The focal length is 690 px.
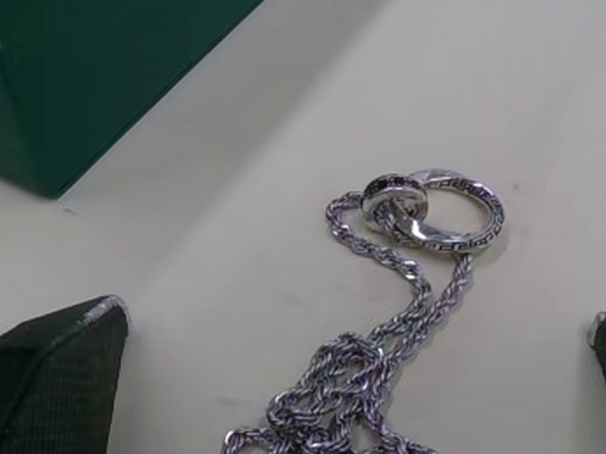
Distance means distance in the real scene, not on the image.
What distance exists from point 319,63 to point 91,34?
54mm

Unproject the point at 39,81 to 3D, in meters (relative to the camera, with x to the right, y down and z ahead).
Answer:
(-0.040, -0.022, 0.107)

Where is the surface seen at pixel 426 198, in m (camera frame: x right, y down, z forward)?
(0.022, -0.005, 0.120)

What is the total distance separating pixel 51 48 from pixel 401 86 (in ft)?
0.23

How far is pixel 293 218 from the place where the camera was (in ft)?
0.39

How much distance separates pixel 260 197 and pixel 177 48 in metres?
0.04

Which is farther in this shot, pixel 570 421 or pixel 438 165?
pixel 438 165

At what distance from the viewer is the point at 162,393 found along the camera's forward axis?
9.6 centimetres

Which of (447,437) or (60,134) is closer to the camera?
(447,437)

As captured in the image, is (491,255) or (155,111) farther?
(155,111)

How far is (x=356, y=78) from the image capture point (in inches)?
5.82

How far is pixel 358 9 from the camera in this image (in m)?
0.17

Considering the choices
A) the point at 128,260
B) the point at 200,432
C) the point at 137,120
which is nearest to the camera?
the point at 200,432

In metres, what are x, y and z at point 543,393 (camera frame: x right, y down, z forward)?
(0.035, 0.024, 0.097)

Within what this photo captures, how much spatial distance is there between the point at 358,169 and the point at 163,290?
0.04 metres

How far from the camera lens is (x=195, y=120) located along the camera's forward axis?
138 mm

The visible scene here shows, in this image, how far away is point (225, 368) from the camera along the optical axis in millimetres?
99

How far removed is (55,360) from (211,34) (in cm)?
9.7

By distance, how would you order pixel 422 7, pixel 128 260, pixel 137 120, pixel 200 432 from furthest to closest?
1. pixel 422 7
2. pixel 137 120
3. pixel 128 260
4. pixel 200 432

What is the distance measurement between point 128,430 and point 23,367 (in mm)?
26

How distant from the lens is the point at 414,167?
0.13 m

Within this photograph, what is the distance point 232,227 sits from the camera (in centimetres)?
11.8

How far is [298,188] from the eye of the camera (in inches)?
4.90
